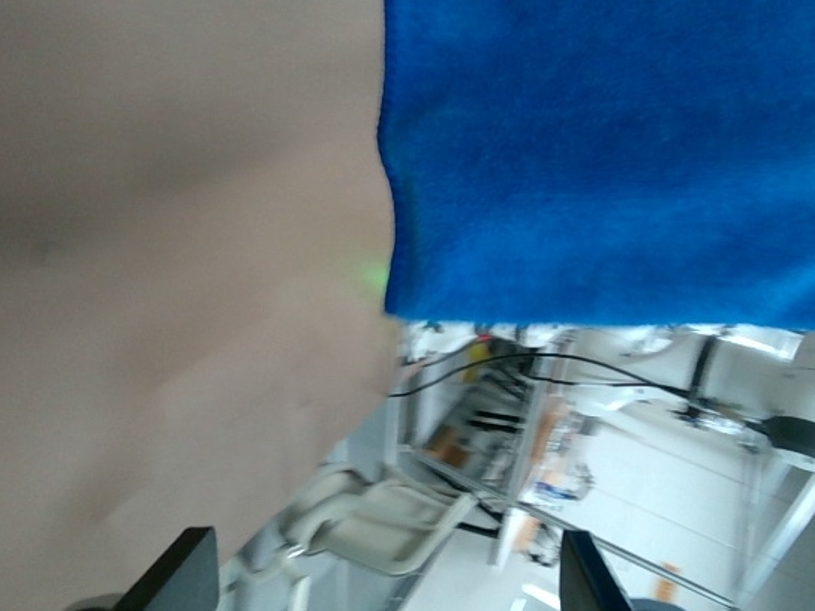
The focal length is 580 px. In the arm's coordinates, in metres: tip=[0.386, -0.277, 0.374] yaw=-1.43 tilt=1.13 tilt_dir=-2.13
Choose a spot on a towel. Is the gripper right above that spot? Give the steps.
Towel: at (629, 144)
Spot straight below the gripper: left of the picture
Offset right in the picture ≈ 0.124 m
Offset up in the picture ≈ 0.080 m
Picture right, in the arm's axes = (cos(yaw), sin(yaw)) = (cos(-1.43), sin(-1.43)) = (0.140, -0.990)
Picture up, in the arm's axes = (-sin(yaw), cos(yaw)) = (0.990, 0.140)
Move = offset right * picture right + offset up * picture up = 0.124 * (0.140, -0.990) + 0.080 * (0.990, 0.140) = (0.097, -0.112) m
Target = tip + move = (0.386, -0.277) + (0.097, -0.112) = (0.483, -0.389) m
Length of the move = sqrt(0.097^2 + (-0.112)^2) = 0.148 m
Lined up (within 0.02 m)? 0.148 >= 0.02, so no
